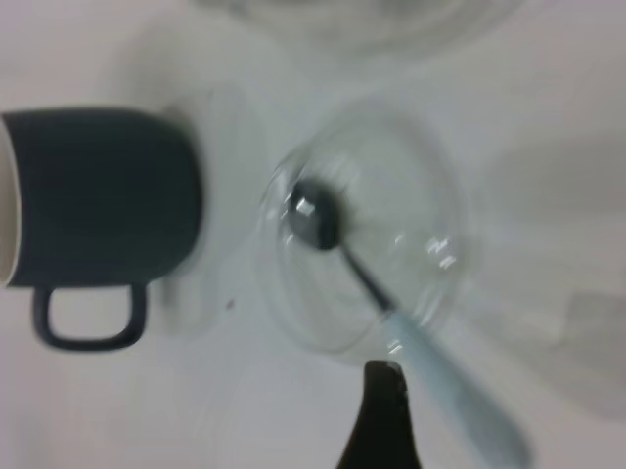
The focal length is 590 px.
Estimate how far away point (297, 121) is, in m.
0.245
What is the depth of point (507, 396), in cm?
18.2
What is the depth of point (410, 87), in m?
0.200
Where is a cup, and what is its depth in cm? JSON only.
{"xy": [101, 191], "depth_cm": 26.6}
